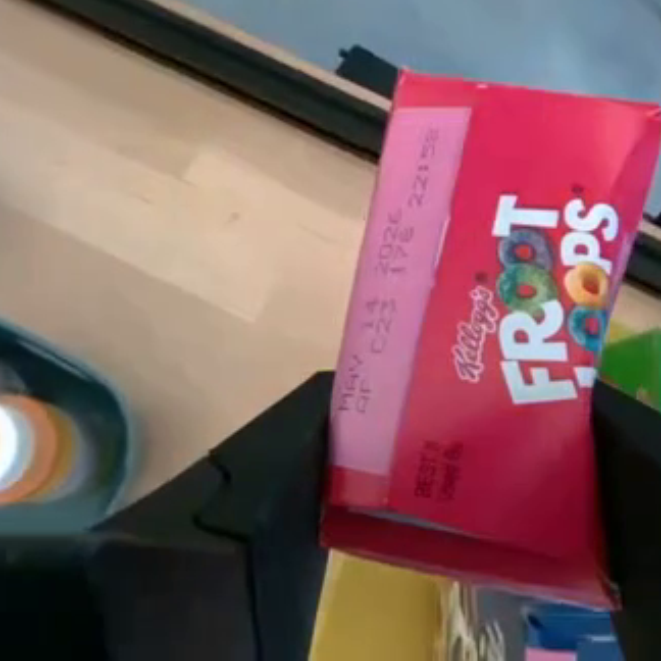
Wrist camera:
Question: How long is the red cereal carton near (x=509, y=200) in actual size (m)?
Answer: ~0.069 metres.

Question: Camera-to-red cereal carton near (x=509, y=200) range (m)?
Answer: ~0.093 metres.

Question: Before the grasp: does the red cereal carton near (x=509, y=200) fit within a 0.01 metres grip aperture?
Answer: No.

